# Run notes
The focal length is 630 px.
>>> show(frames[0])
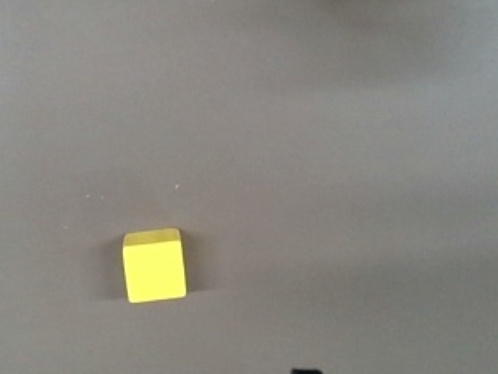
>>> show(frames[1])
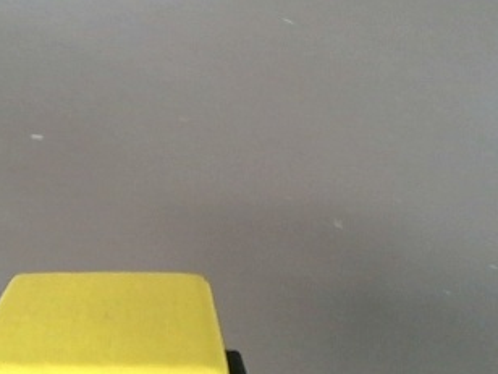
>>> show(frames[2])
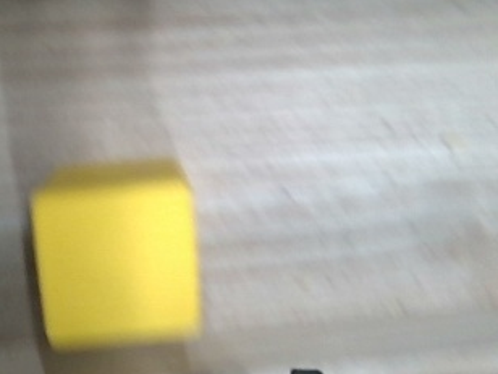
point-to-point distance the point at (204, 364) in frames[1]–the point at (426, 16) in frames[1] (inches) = 14.3
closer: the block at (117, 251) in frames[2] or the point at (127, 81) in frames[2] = block at (117, 251) in frames[2]
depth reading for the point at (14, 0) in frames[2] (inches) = 8.4
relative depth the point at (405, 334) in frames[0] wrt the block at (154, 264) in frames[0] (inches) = 3.8
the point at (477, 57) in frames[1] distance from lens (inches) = 17.0
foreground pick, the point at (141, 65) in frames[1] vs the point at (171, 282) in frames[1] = point at (171, 282) in frames[1]
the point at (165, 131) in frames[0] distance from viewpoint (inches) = 21.7
